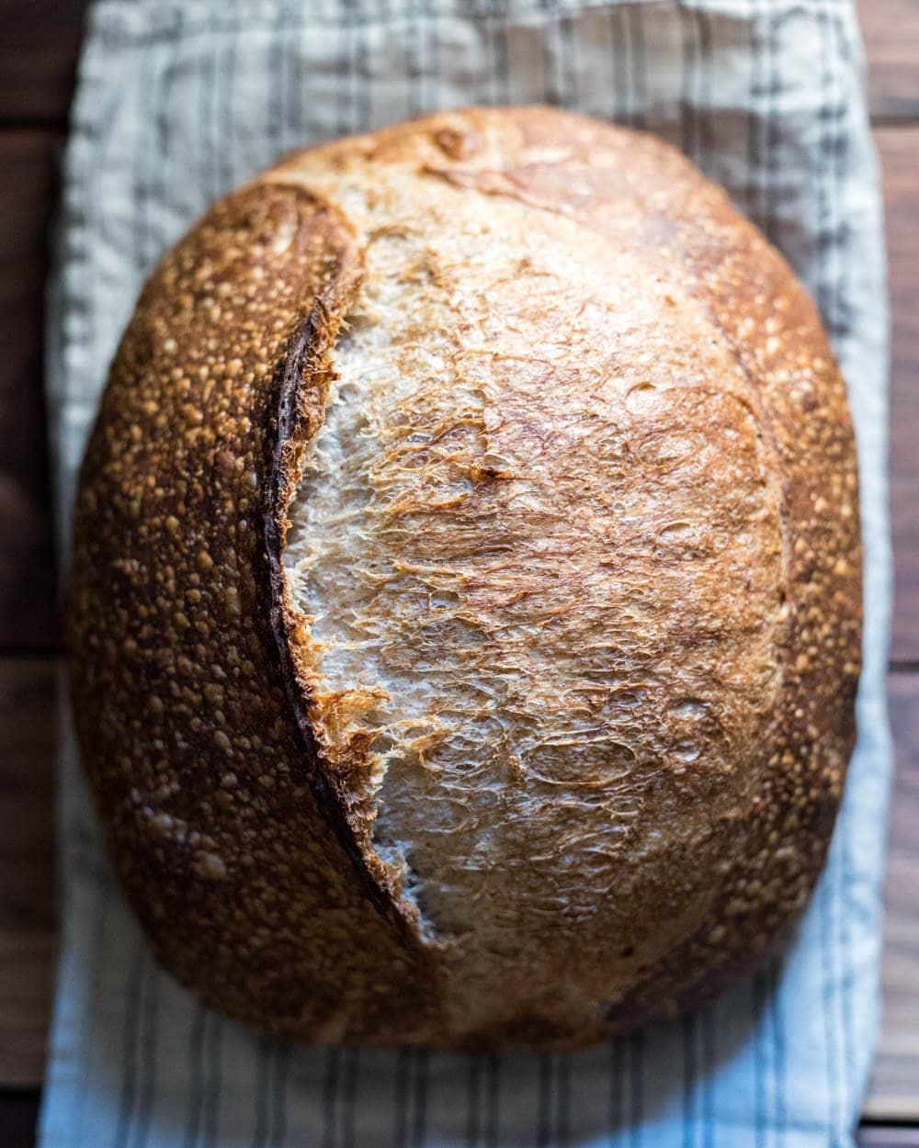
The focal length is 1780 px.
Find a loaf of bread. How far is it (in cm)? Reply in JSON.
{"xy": [467, 590], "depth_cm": 44.8}
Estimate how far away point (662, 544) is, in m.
0.453
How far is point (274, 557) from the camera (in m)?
0.452
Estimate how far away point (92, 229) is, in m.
0.578
